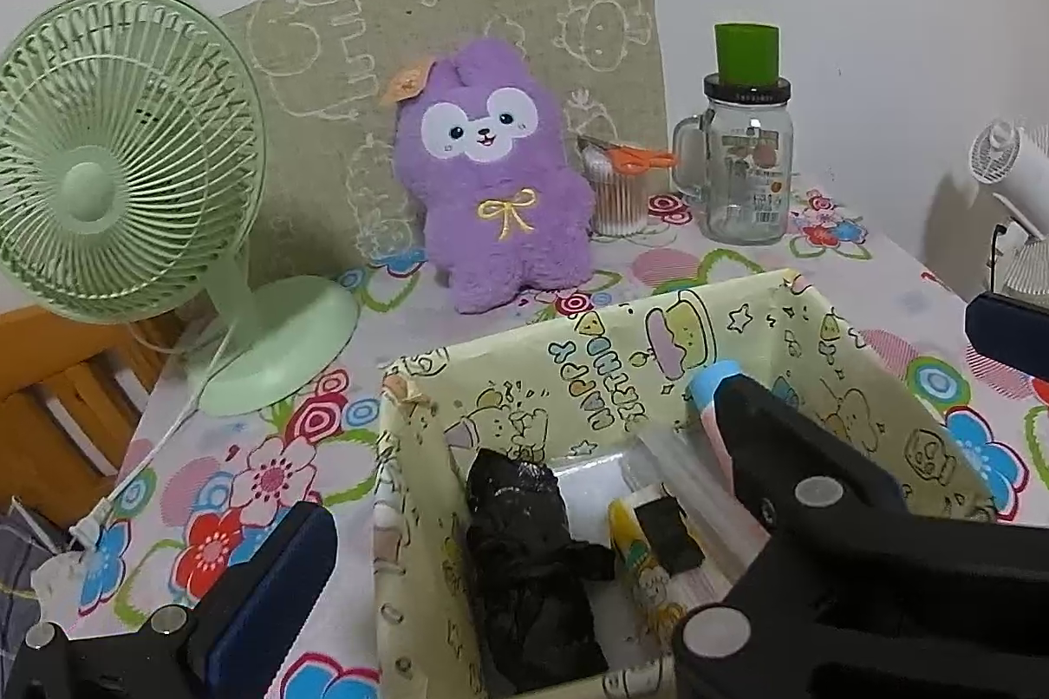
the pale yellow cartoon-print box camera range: 231 mm
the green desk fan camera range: 201 mm
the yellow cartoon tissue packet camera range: 183 mm
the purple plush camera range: 376 mm
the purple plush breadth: 122 mm
